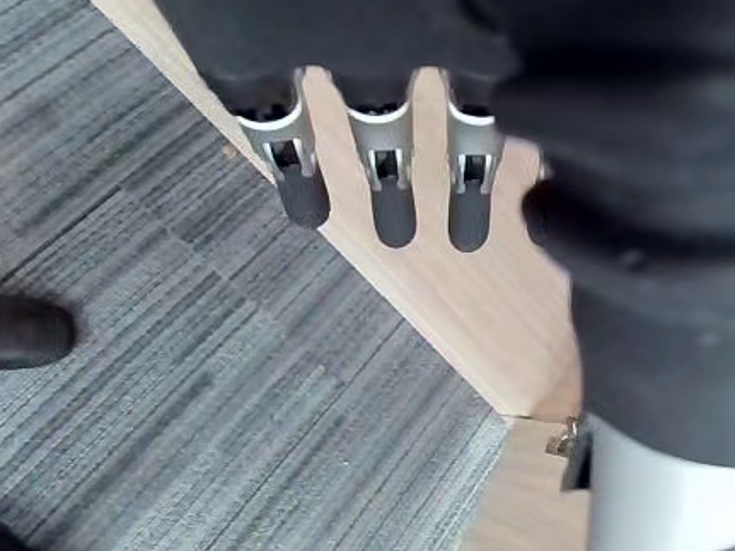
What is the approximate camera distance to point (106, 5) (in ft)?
2.000

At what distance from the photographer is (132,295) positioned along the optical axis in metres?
0.578

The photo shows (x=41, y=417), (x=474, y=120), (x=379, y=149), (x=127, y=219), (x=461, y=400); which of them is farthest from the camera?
(x=461, y=400)

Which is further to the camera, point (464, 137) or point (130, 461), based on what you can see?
point (130, 461)

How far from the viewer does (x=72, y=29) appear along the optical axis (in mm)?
610

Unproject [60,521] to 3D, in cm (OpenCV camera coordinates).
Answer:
(-28.6, 23.4, 51.8)

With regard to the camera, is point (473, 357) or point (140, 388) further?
point (473, 357)

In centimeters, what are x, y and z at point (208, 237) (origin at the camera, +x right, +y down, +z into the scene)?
(-16.9, -3.8, 61.4)

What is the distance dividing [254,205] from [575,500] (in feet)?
1.577

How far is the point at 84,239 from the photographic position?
576mm

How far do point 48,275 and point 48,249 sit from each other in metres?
0.025

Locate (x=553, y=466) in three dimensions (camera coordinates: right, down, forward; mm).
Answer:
(208, 214, 537)

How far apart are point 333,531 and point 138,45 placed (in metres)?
0.570

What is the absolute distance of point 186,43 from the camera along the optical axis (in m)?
0.070

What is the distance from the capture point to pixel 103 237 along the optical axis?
1.908 feet

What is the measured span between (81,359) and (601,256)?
59.8 centimetres

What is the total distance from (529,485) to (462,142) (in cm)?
52.0

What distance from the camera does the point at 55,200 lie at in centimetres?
57.5

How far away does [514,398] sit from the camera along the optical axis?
2.114ft

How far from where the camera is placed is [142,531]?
534 mm

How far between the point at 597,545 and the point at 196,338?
0.569 m

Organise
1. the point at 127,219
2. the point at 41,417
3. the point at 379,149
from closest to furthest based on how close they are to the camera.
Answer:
the point at 379,149
the point at 41,417
the point at 127,219

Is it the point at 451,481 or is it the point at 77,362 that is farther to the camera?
the point at 451,481
